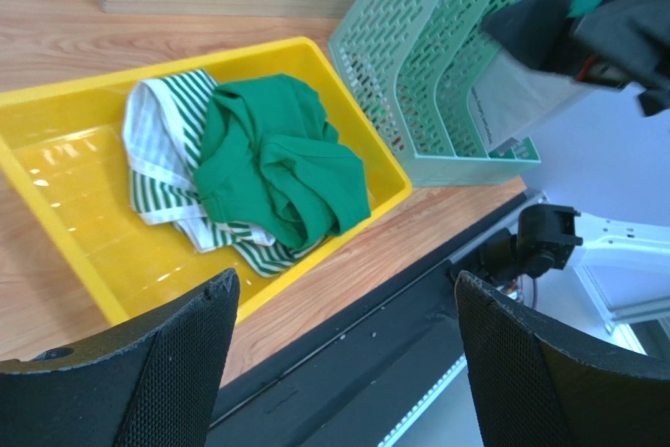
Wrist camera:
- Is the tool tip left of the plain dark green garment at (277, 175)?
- no
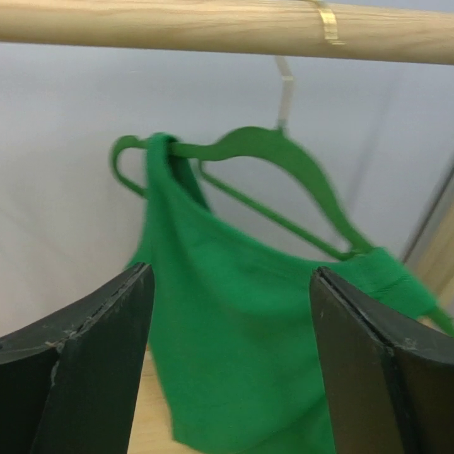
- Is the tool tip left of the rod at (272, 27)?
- yes
